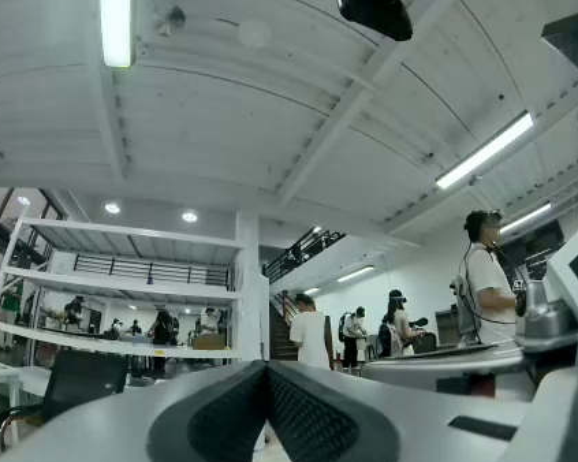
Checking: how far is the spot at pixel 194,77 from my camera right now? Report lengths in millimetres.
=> 1352 millimetres
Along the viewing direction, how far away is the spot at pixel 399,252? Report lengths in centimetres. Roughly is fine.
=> 439 centimetres
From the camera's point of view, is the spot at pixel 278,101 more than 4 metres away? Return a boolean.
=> false
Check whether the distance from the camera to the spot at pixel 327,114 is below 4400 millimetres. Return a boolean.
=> true
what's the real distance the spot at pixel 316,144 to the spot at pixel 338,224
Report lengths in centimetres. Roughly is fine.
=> 142 centimetres
